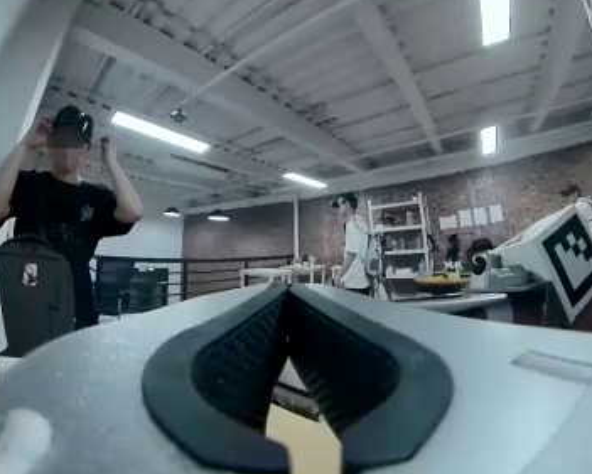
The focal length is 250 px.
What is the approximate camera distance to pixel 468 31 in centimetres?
154.8

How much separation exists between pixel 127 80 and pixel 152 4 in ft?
4.019

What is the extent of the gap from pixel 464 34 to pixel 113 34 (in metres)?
3.039

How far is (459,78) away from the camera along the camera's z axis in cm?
227.0

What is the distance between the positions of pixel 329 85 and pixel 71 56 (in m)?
2.884

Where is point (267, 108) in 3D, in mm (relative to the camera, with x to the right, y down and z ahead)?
(-329, -1471, 2661)

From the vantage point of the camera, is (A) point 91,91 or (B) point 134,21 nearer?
(B) point 134,21

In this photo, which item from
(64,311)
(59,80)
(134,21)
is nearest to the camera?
(64,311)

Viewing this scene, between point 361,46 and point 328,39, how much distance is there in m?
0.345

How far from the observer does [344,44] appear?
1856mm

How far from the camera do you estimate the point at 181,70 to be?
173.8 centimetres

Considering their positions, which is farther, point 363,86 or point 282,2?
point 363,86

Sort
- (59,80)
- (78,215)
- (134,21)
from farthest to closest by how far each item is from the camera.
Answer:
(59,80), (134,21), (78,215)

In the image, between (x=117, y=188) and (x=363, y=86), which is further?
(x=363, y=86)

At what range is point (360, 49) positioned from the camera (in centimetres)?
192.3

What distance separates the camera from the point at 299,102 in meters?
2.880

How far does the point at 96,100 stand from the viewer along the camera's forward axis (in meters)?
2.444

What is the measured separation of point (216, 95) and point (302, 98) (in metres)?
1.168

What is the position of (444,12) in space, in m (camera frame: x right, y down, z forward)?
(1.281, -1.725, 1.381)

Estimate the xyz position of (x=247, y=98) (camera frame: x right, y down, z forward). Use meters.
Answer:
(-0.526, -1.463, 2.402)

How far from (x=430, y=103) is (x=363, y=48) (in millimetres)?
1520

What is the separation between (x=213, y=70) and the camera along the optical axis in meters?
2.007

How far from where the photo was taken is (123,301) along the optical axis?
2.723 m
